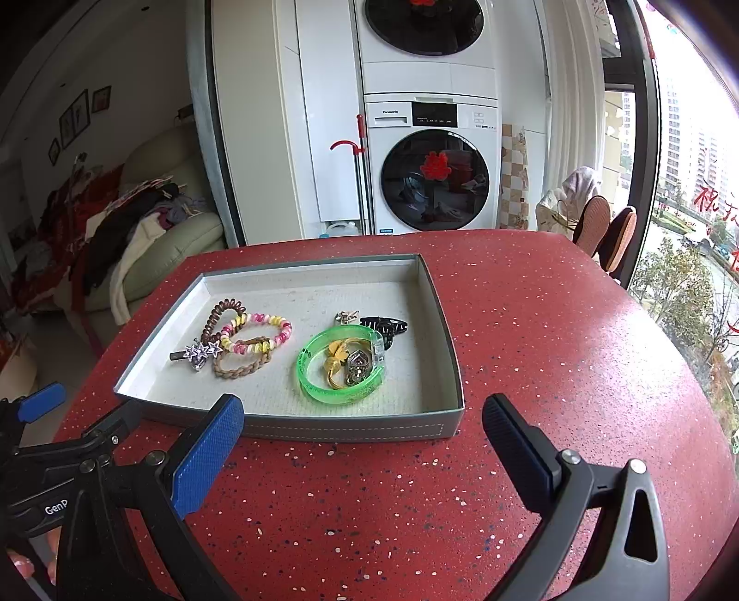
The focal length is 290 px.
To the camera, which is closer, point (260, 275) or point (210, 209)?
point (260, 275)

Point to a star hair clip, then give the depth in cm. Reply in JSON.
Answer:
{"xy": [198, 354], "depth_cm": 24.5}

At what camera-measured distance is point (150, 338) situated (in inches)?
9.49

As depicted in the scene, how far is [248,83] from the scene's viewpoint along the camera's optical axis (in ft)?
2.276

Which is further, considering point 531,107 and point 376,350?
point 531,107

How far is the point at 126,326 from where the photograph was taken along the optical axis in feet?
1.070

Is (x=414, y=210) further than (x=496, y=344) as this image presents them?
Yes

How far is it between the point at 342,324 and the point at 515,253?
0.988ft

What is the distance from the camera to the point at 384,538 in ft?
0.417

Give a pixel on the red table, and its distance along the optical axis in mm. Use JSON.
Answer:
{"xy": [554, 350], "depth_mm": 227}

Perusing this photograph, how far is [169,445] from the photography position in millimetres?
179

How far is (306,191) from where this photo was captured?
109.8cm

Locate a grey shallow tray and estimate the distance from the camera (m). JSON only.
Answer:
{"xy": [351, 427], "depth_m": 0.165}

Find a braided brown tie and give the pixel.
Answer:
[241,370]

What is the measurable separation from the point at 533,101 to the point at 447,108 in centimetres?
55.8

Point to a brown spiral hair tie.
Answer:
[217, 317]

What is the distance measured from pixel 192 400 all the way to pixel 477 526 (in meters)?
0.243

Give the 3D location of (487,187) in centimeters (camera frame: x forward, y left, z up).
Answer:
(111.8, -57.9, 58.7)

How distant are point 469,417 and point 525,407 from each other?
0.159 ft

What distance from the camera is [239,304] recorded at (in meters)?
0.286

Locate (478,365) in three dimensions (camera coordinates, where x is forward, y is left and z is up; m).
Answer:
(0.227, -0.100, -0.043)

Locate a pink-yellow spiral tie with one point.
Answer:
[256,333]

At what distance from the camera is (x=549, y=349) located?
0.751 ft
